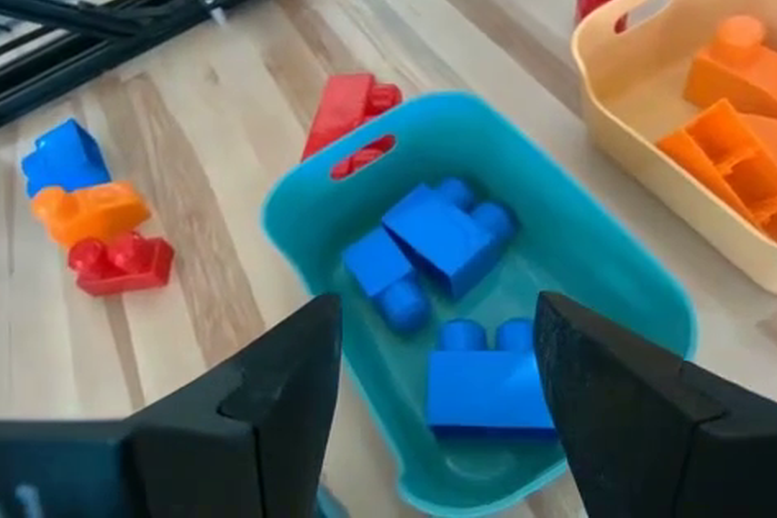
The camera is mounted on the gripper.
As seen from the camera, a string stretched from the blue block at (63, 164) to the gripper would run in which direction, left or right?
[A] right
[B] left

A

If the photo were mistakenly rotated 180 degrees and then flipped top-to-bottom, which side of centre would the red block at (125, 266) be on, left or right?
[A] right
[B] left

A

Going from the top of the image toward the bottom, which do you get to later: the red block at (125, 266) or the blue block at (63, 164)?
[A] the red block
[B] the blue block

A

